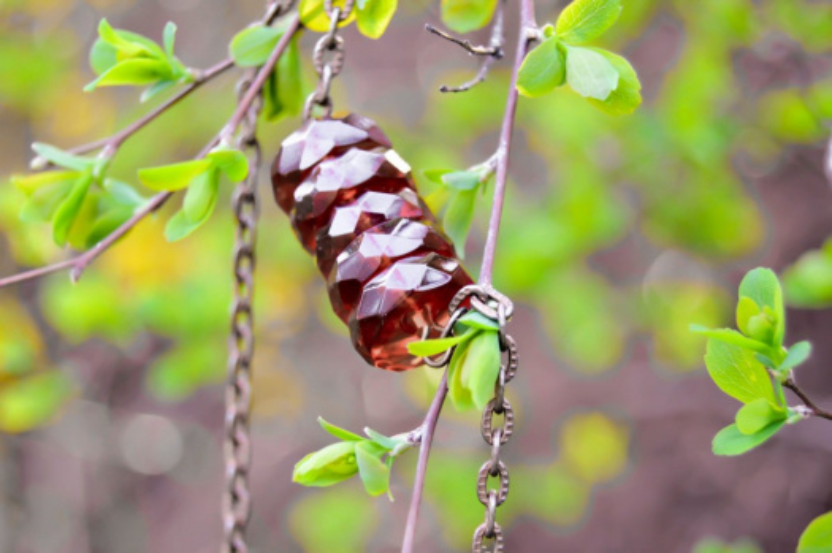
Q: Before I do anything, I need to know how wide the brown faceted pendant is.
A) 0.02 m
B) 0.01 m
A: A
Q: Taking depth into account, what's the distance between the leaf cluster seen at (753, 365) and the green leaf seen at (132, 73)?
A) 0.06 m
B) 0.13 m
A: B
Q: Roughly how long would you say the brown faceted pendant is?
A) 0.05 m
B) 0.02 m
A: A
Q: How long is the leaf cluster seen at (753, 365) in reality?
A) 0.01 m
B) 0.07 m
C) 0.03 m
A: C
